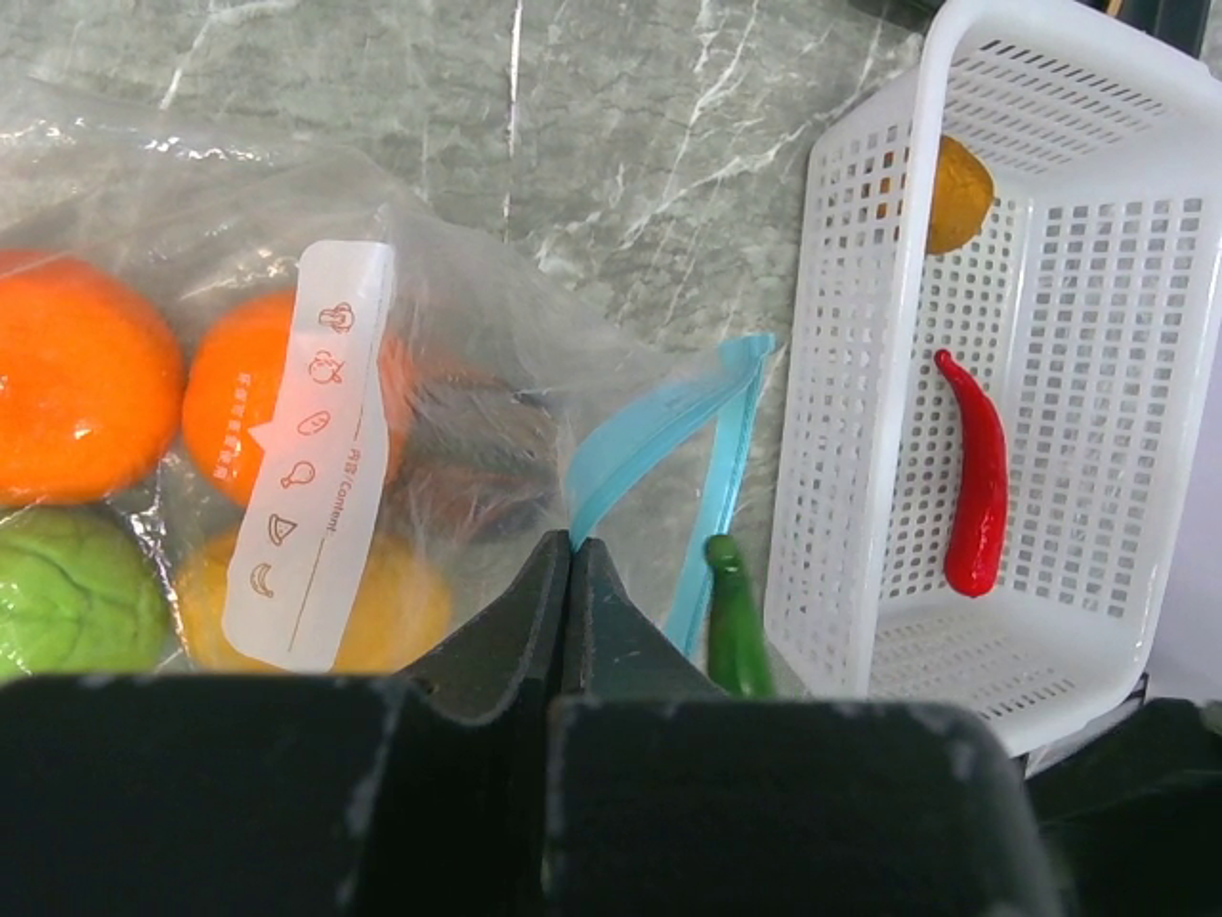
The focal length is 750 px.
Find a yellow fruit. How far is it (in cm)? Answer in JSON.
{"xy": [961, 182], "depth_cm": 37.3}
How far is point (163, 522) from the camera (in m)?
0.235
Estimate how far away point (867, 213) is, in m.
0.329
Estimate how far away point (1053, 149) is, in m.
0.417
